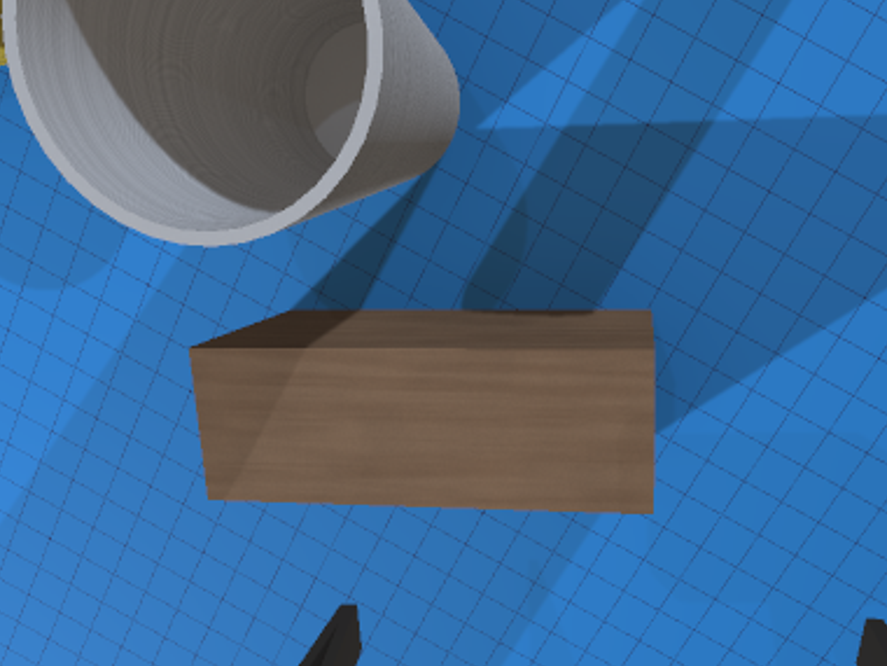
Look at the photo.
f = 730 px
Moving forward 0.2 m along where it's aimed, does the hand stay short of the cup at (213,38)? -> no
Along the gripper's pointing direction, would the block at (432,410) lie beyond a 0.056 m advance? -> yes
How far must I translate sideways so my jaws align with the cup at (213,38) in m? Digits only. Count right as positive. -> -0.103
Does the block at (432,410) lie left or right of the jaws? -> left
